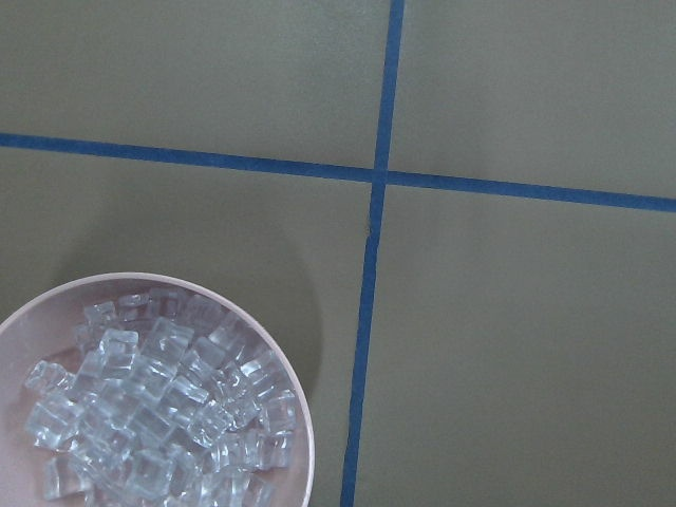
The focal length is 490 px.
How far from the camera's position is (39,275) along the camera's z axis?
0.362 metres

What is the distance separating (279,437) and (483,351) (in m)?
0.162

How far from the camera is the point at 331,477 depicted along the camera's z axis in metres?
0.367

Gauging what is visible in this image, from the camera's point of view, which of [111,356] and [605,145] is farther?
[605,145]

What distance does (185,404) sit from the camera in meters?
0.311

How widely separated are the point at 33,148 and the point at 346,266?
0.812 ft

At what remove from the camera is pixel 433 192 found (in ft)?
1.194

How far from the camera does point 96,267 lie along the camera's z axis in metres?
0.362

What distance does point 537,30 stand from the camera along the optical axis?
0.362 meters

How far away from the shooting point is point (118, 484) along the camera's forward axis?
12.28 inches

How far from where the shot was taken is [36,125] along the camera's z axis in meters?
0.359

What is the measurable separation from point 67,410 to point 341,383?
0.183m

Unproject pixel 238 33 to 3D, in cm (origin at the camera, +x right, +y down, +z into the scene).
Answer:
(-7.4, -16.1, 35.9)

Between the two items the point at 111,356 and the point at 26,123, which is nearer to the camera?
the point at 111,356

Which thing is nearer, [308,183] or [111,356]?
[111,356]

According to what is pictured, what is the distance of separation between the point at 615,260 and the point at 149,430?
0.350m

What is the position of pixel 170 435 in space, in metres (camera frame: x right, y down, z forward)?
(-0.108, 0.117, 0.311)

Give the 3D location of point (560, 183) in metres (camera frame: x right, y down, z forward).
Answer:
(0.165, -0.051, 0.365)

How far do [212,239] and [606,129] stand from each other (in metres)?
0.305

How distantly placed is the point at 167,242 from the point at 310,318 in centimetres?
12.0

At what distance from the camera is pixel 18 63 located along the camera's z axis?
1.174 feet
